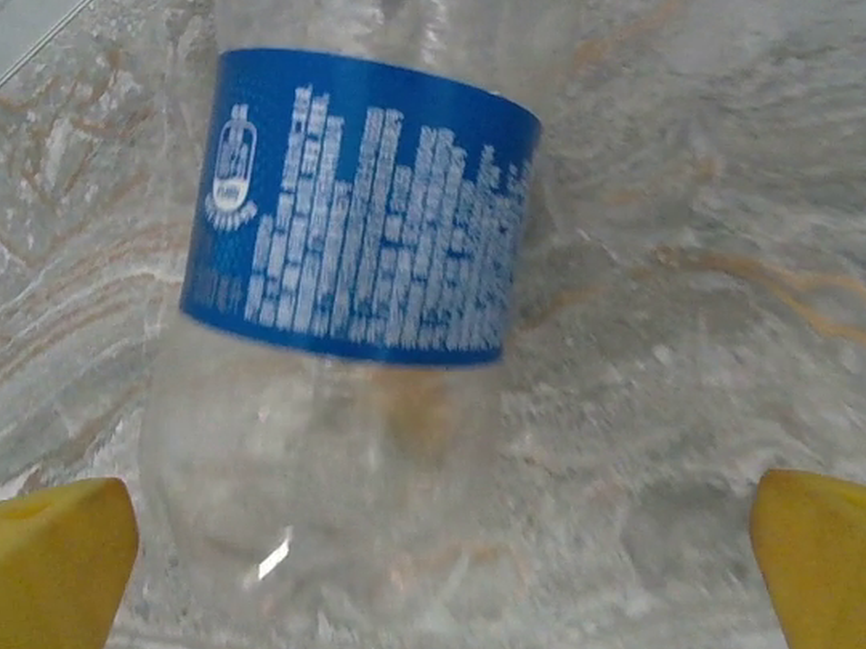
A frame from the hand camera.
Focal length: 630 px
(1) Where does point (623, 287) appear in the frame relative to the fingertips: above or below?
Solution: above
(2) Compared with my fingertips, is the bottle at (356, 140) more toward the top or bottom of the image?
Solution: top
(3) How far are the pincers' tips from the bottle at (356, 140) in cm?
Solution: approx. 5.5 cm
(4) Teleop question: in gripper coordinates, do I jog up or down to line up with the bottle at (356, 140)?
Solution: up
